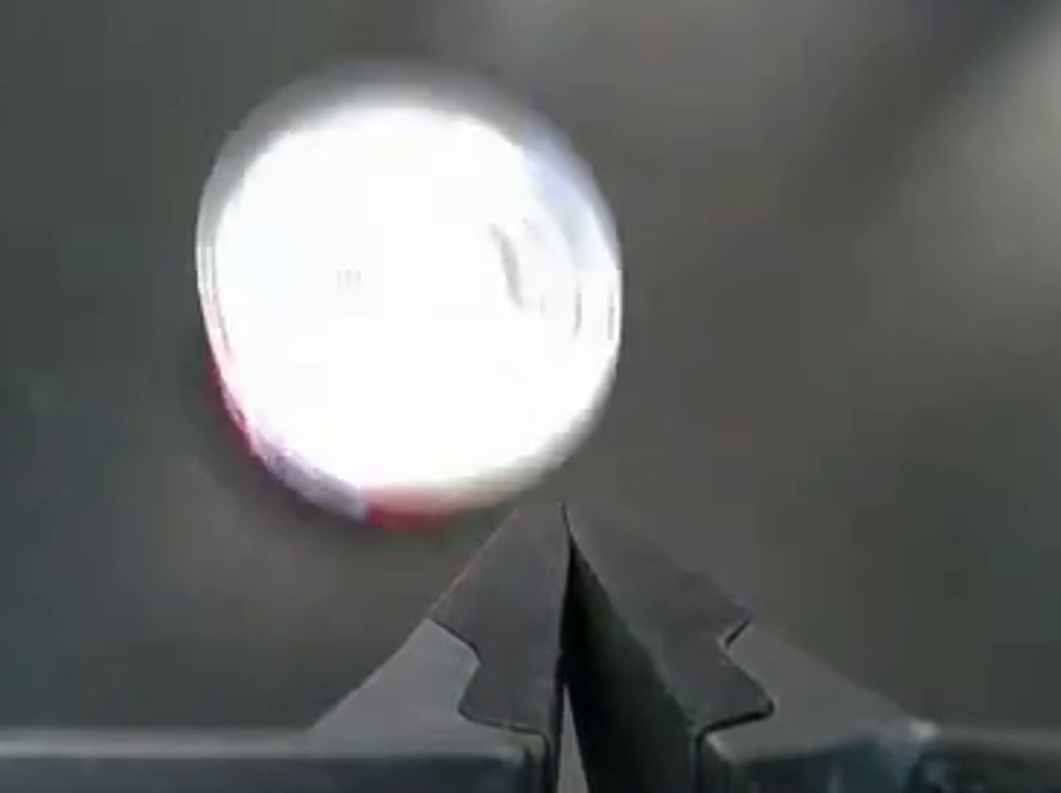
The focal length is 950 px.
Does the red-labelled albacore tuna tin @ (408, 245) surpass 0.2 m in width? True or false? False
Along the viewing direction, how far away is the red-labelled albacore tuna tin @ (408, 245)? No need to be exact. 0.22 m
